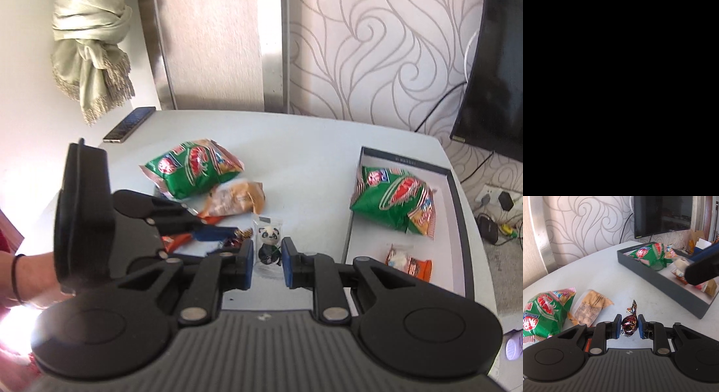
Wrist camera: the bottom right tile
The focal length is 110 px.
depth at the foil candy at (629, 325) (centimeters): 14.5
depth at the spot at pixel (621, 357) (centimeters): 5.4
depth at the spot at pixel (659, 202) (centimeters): 54.6
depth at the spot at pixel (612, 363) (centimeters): 4.9
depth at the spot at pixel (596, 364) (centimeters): 4.9
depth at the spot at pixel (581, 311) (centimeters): 17.8
